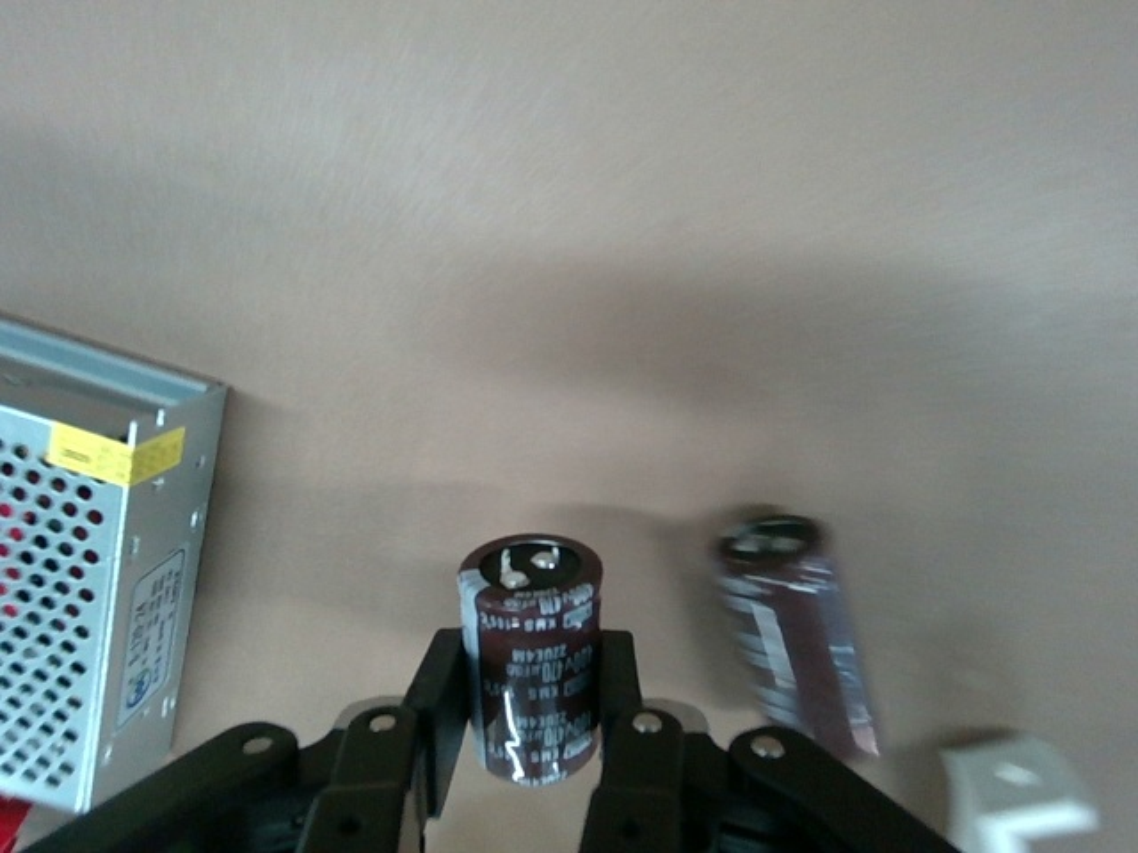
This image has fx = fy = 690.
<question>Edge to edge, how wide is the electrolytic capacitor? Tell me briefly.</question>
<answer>Roughly 2.7 centimetres.</answer>
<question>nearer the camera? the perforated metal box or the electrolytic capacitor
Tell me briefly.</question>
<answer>Should be the electrolytic capacitor.</answer>
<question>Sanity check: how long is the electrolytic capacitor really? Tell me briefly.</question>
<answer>It measures roughly 5.3 centimetres.</answer>
